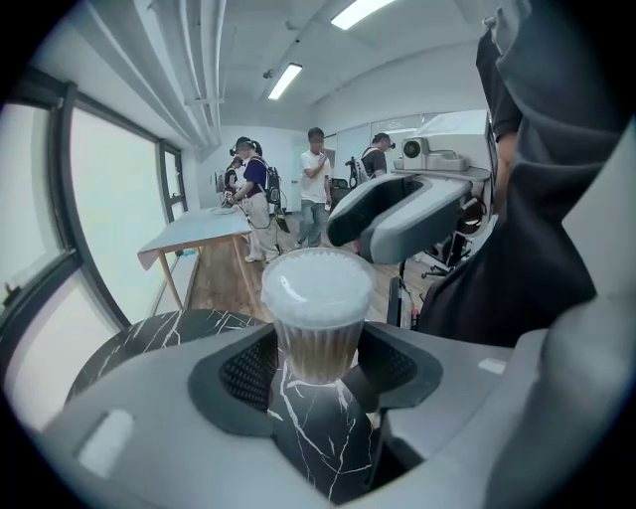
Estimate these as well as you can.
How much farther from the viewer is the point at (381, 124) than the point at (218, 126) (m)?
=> 0.51 m
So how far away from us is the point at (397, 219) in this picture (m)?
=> 0.08 m
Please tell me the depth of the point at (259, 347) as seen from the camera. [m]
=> 0.06 m
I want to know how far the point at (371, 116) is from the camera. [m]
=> 2.38 m
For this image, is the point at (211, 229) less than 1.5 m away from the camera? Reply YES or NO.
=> YES
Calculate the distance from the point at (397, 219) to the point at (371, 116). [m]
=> 3.76 m
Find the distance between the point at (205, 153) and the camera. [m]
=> 2.71 m
